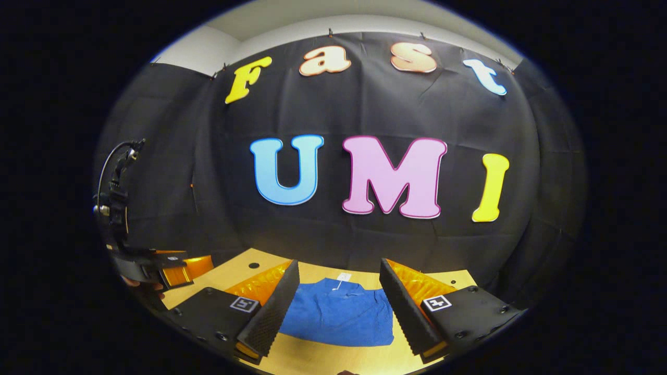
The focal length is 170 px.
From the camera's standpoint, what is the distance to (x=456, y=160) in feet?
1.484

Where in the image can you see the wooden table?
[312, 357]

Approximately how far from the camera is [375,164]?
1.756ft

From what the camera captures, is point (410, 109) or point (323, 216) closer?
point (410, 109)

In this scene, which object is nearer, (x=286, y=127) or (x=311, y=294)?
(x=311, y=294)

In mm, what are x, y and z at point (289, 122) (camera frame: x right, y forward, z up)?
(-182, 595, 317)

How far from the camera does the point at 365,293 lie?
470 millimetres

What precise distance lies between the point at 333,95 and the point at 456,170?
54.3 centimetres

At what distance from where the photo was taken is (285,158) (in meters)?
0.630

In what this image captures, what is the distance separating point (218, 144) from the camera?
25.28 inches

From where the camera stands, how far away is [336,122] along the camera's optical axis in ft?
1.803

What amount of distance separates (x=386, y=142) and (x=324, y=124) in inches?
9.27

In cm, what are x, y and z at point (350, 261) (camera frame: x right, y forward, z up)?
(6.4, 64.8, -33.8)

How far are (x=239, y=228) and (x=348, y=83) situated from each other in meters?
0.927

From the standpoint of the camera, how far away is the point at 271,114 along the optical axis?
608 mm

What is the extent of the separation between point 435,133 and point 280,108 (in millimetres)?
610

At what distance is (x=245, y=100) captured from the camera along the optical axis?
61.6 cm

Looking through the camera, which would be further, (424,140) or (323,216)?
(323,216)
